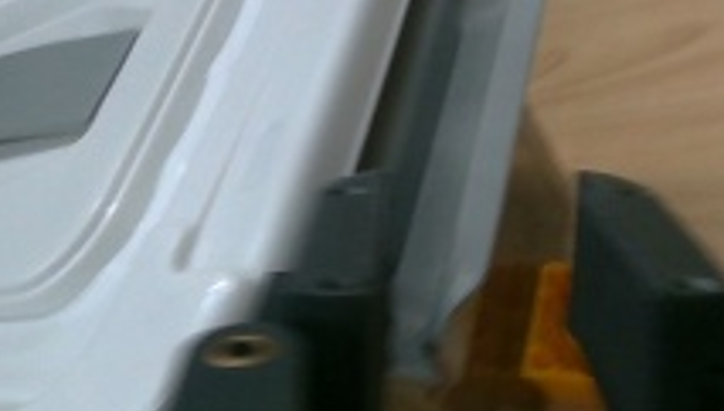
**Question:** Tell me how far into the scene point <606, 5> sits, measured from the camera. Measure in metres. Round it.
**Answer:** ~0.27 metres

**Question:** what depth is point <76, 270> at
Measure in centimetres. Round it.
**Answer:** ~14 centimetres

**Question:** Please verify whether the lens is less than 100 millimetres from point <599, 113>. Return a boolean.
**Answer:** False

